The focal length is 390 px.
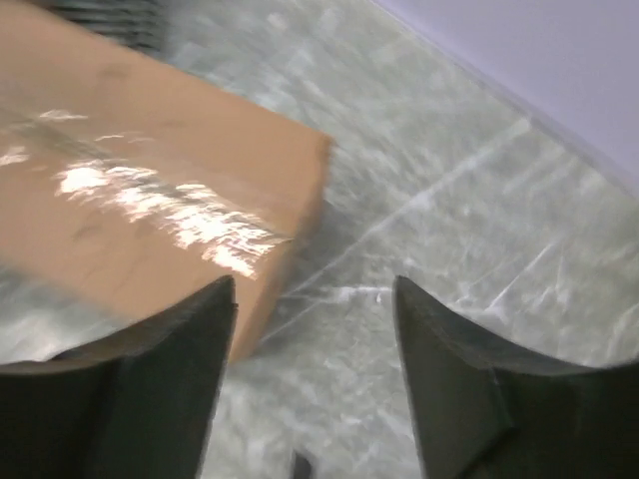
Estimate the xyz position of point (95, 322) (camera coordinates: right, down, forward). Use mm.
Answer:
(-188, 69, 316)

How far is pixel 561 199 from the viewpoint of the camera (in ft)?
1.288

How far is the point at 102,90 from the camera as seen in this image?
0.844ft

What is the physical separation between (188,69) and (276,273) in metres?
0.260

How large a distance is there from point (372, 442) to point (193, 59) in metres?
0.392

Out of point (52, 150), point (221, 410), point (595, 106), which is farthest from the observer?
point (595, 106)

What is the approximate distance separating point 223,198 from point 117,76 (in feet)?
0.373

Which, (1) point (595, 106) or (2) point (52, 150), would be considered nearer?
(2) point (52, 150)

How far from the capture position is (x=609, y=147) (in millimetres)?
397

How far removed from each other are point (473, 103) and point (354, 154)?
0.145 meters

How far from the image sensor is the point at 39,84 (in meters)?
0.254

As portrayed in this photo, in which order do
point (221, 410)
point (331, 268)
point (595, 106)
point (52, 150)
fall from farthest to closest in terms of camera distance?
point (595, 106), point (331, 268), point (221, 410), point (52, 150)

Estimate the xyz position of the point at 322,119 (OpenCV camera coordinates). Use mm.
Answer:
(-4, -117, 388)

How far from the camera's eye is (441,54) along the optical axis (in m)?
0.424

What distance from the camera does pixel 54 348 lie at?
30.7cm

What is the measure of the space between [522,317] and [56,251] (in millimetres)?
366

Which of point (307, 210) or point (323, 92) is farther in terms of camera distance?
point (323, 92)

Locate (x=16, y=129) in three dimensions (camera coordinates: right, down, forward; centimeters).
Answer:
(-19.6, -6.8, 24.4)

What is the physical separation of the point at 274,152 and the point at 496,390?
22.1 centimetres

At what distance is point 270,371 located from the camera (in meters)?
0.320

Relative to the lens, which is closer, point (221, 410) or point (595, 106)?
point (221, 410)

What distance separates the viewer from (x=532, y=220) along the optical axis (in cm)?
38.3

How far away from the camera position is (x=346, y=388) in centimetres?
32.3
